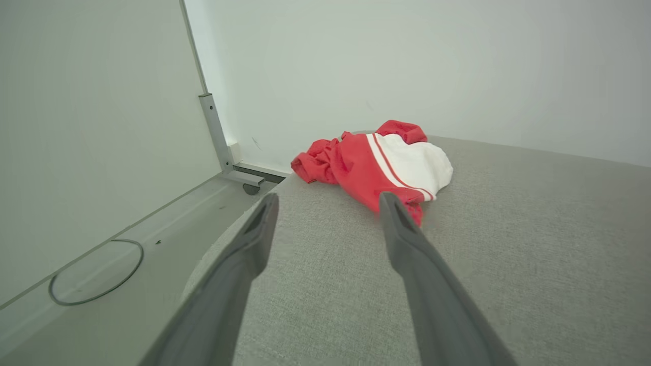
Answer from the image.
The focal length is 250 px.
Measure the straight-line distance from point [587, 343] to point [387, 309]. Answer in mm.
Around 149 millimeters.
Is point [587, 343] less than 100 millimeters out from the lens? Reply YES or NO.
NO.
Order point [349, 182] and point [579, 32] by distance to the camera: which is closest?
Point [349, 182] is nearer the lens.
Point [394, 178] is it farther from camera than point [387, 309]? Reply YES or NO.
YES.
the depth at point [325, 209]? Answer in mm.
319 millimeters from the camera.
What's the z-distance of point [208, 108] from the camera? Answer in mm.
The depth is 859 millimeters.
distance from point [325, 209] to point [208, 108]? Answer in mm.
About 752 millimeters.
